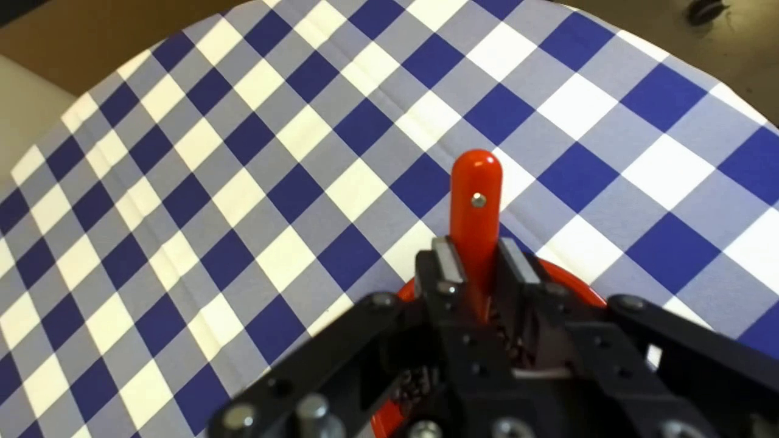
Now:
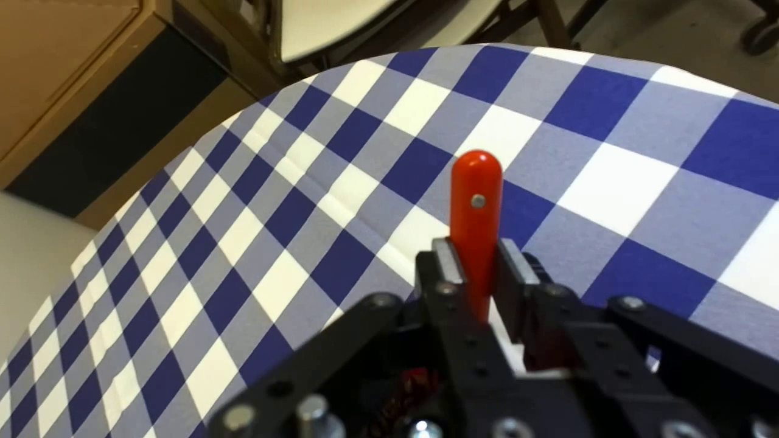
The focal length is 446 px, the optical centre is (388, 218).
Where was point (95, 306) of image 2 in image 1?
[108, 170]
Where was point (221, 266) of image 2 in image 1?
[280, 159]
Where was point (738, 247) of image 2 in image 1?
[740, 231]
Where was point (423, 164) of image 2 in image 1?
[503, 113]
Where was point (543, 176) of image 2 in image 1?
[612, 148]
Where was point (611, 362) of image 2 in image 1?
on the gripper
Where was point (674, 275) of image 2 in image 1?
[696, 242]
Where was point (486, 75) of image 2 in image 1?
[573, 43]
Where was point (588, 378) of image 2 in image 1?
on the gripper
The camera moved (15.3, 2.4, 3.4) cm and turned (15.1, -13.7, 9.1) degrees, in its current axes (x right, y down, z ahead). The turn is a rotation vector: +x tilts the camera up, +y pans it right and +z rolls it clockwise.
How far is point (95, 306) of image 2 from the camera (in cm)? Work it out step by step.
Match in image 1: (108, 170)
Lens distortion: small
Without the rotation = (108, 170) rotated by (-15.1, 13.7, -9.1) degrees = (241, 320)
Shift in x = 241 - 95 = 146 px
Pixels from centre = 241 - 388 = -147 px
Depth = (focal length · move right - pixels from centre · move ahead) / shift = (446 · 15.3 - (-147) · 3.4) / 146 = (6823.8 - (-499.8)) / 146 = 7323.6 / 146 = 50.2 cm
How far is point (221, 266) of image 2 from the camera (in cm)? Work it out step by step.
Match in image 1: (280, 159)
Lens distortion: small
Without the rotation = (280, 159) rotated by (-15.1, 13.7, -9.1) degrees = (390, 286)
Shift in x = 390 - 221 = 169 px
Pixels from centre = 390 - 388 = 2 px
Depth = (focal length · move right - pixels from centre · move ahead) / shift = (446 · 15.3 - 2 · 3.4) / 169 = (6823.8 - 6.8) / 169 = 6817 / 169 = 40.3 cm
